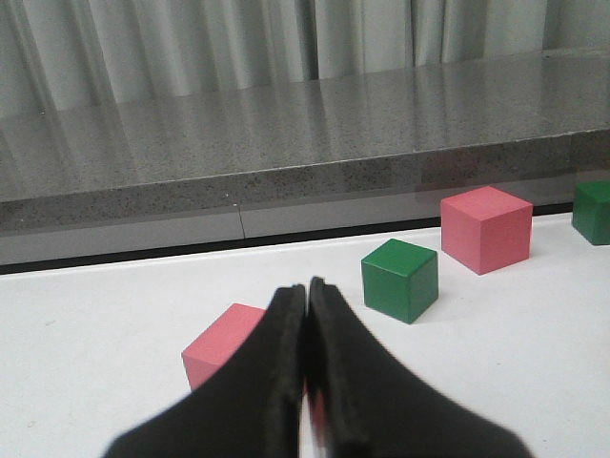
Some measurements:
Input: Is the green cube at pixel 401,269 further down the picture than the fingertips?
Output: No.
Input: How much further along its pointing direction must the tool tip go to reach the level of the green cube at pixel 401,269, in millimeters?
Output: Close to 250 millimeters.
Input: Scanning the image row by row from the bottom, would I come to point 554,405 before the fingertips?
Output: Yes.
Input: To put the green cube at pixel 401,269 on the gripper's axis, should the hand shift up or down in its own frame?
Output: It's down.
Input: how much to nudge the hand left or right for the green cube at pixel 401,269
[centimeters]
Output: 8.4 centimeters right, roughly.
